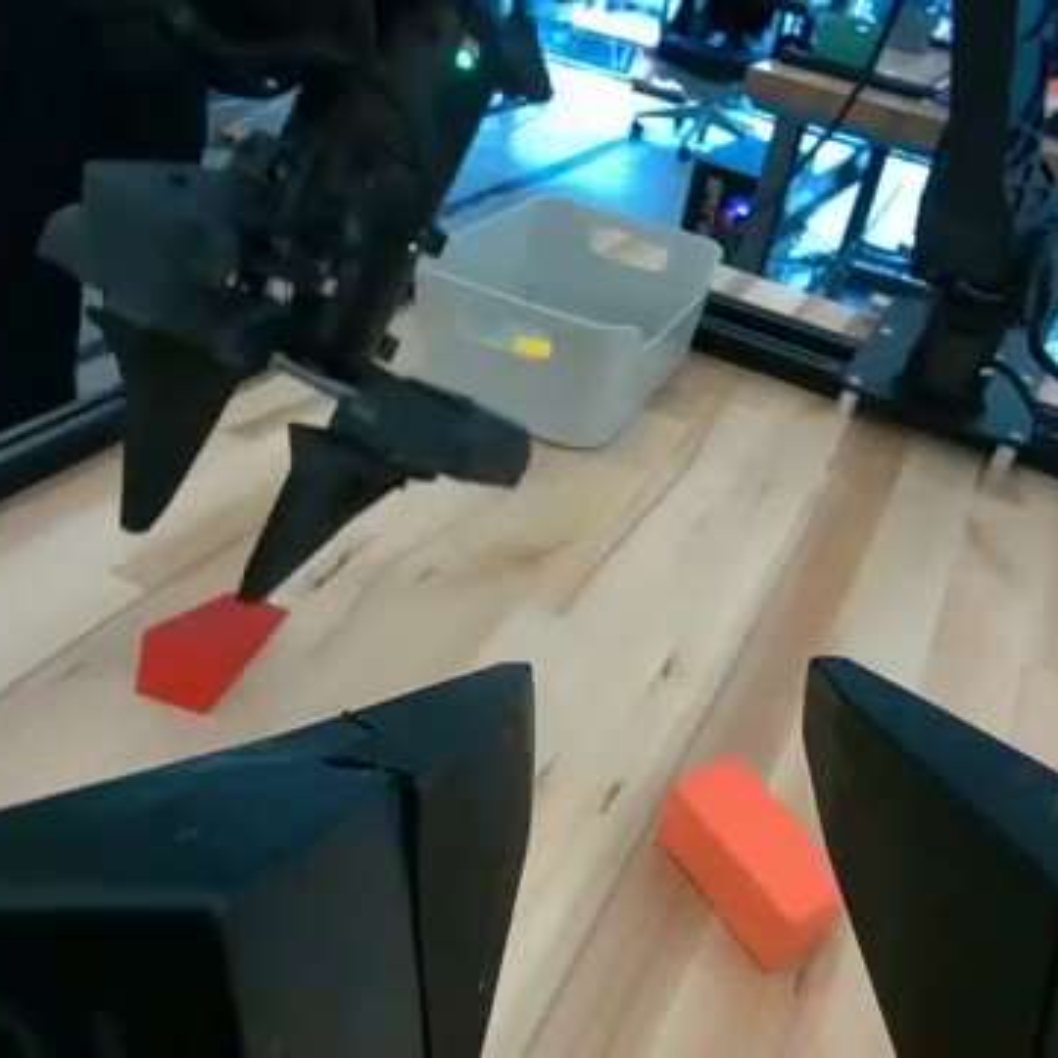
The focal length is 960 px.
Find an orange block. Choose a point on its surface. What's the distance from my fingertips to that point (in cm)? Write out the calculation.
Where the fingertips would meet: pixel (671, 704), depth ≈ 11.0 cm
Orange block: pixel (759, 868), depth ≈ 30.5 cm
Forward = object depth − fingertip depth = 30.5 − 11.0 = 19.5 cm
Right of the fingertips ≈ 4.7 cm
Down from the fingertips ≈ 8.7 cm
Straight-line distance = √(forward² + right² + down²) = √(19.5² + 4.7² + 8.7²) = 21.9 cm
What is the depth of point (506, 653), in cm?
40.7
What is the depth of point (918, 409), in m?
0.631
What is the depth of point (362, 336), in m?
0.305
